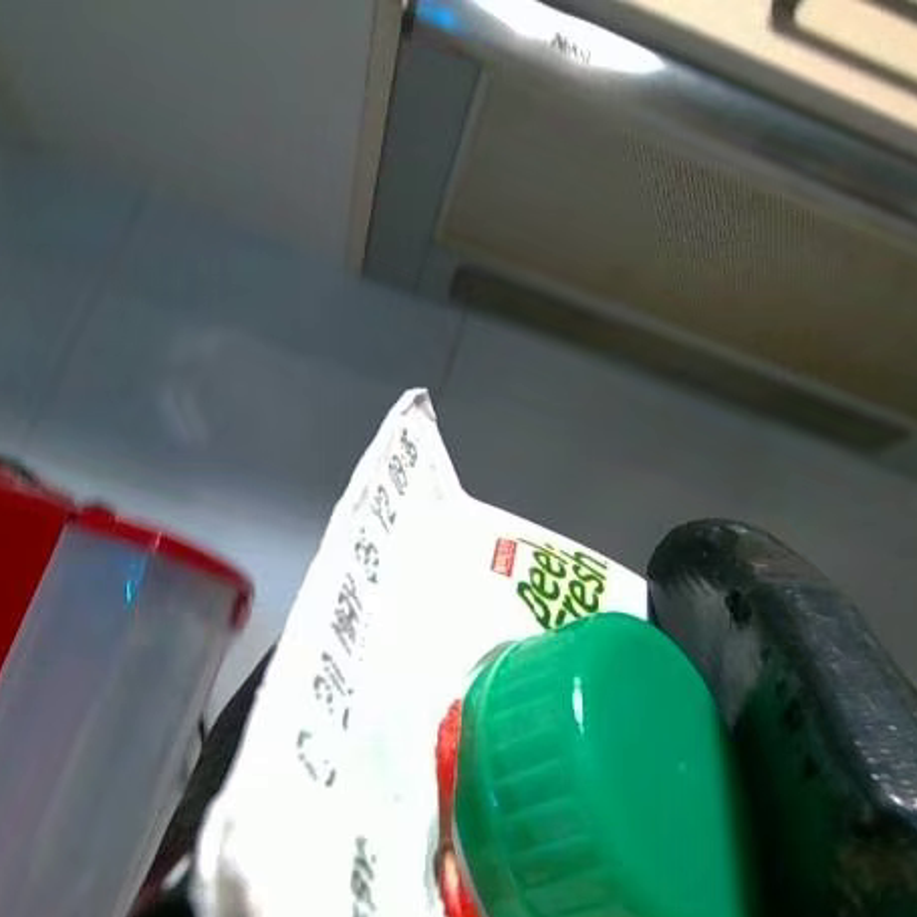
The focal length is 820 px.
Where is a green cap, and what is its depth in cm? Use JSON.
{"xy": [595, 825], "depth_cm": 5.7}
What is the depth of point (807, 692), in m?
0.062
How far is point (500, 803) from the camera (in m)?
0.061
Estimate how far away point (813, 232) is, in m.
0.475
